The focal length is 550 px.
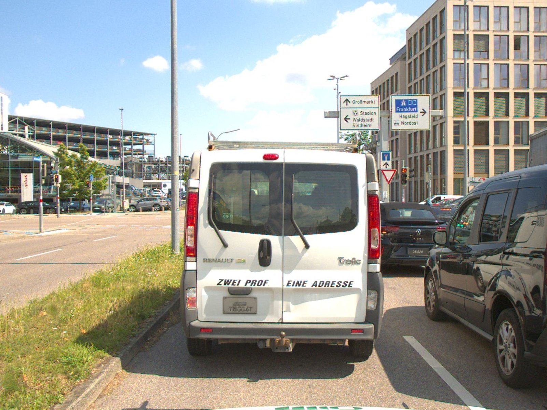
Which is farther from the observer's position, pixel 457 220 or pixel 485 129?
pixel 485 129

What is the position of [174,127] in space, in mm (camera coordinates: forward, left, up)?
(13006, 2324, 1720)

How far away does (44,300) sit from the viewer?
7.72 m

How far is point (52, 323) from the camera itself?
6236mm

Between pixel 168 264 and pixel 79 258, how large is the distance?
5720 mm

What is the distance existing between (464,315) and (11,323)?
4.99 meters

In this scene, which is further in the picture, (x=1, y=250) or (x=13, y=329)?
(x=1, y=250)

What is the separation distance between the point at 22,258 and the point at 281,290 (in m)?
12.7

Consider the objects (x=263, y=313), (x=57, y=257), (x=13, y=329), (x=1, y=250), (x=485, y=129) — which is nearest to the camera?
(x=263, y=313)

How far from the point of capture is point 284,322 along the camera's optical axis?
15.9 feet

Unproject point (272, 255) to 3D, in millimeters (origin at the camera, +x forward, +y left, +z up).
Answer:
(4820, 4, -420)

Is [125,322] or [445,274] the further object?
[445,274]

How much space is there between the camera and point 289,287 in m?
4.80

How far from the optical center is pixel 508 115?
231 feet

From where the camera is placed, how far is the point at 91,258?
15104mm

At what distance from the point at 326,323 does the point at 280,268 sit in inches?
24.4

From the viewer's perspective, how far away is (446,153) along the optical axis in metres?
70.4

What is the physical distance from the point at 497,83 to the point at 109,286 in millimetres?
71410

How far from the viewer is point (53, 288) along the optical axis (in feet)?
31.4

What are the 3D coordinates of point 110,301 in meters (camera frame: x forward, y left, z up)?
(6.75, 1.97, -1.12)

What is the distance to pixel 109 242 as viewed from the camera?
67.1 feet

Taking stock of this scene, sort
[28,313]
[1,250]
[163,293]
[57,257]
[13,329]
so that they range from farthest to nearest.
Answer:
[1,250] > [57,257] > [163,293] > [28,313] > [13,329]

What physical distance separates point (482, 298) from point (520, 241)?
946 mm
